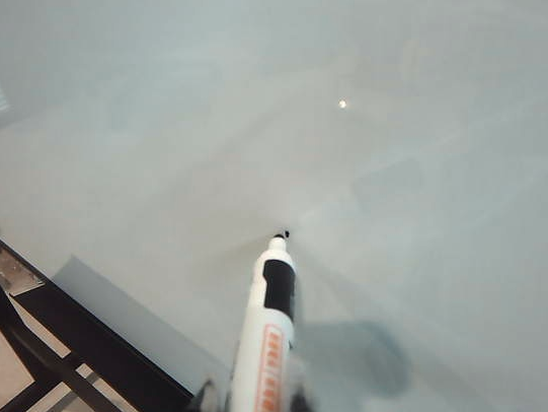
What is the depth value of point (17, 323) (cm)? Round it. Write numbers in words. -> Ninety-five centimetres.
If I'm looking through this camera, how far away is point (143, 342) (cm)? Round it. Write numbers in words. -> Forty-one centimetres.
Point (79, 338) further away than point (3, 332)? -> No.
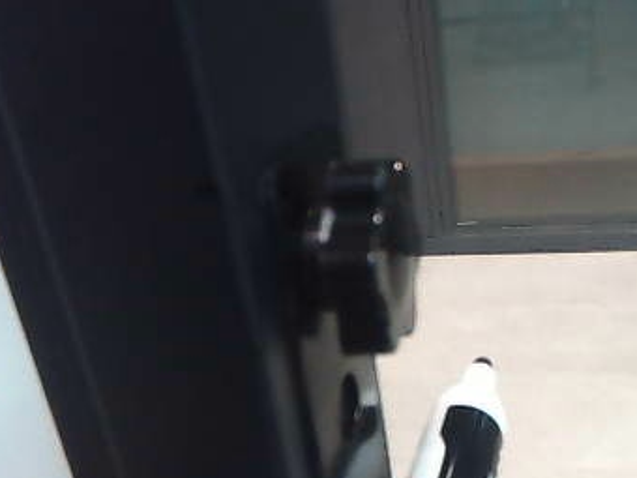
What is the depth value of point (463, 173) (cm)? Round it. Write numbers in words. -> Two hundred sixteen centimetres.
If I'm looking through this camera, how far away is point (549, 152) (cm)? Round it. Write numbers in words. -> Two hundred eight centimetres.
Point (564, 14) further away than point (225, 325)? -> Yes.
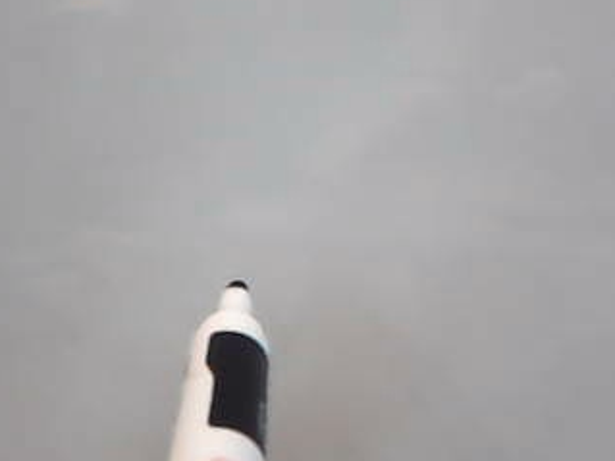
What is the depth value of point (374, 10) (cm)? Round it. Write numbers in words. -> Twenty-four centimetres.
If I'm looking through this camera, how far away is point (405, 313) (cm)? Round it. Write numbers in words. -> Twenty-six centimetres.
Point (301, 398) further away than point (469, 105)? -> Yes.
